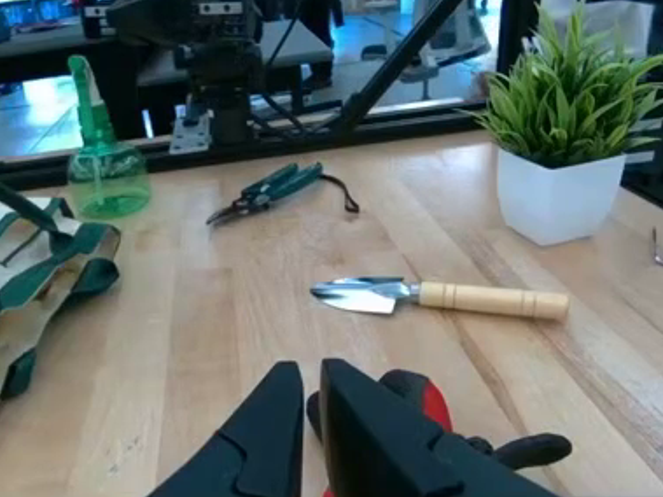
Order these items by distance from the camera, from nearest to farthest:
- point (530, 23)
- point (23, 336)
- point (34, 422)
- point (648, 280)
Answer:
point (34, 422) < point (23, 336) < point (648, 280) < point (530, 23)

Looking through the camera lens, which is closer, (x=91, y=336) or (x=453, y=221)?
(x=91, y=336)

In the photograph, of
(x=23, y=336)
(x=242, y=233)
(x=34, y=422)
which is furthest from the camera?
(x=242, y=233)

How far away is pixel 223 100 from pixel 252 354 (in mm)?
445

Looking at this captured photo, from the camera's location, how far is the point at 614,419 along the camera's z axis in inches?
11.94

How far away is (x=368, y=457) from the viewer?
0.07 m

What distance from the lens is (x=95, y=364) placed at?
35.2 cm

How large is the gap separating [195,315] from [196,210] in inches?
7.61

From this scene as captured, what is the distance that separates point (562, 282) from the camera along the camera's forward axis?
420 millimetres

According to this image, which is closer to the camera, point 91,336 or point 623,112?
point 91,336

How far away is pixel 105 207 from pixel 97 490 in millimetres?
375

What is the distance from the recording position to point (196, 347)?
0.37 m

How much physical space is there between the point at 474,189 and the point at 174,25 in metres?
0.33

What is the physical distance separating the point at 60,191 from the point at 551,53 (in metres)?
0.54

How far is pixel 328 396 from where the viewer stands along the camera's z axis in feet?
0.31

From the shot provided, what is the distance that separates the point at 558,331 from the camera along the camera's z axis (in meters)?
0.37

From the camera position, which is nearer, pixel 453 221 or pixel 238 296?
pixel 238 296

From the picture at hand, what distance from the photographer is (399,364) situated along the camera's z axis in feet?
1.14

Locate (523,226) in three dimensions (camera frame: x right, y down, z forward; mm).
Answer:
(155, -17, 492)

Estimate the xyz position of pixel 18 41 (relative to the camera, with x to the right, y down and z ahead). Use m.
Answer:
(-0.678, -0.452, 1.166)

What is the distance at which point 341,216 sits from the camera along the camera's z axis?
0.54 meters

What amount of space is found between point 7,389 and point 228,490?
34.3cm

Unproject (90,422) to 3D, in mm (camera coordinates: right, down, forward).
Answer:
(-138, 100, 304)
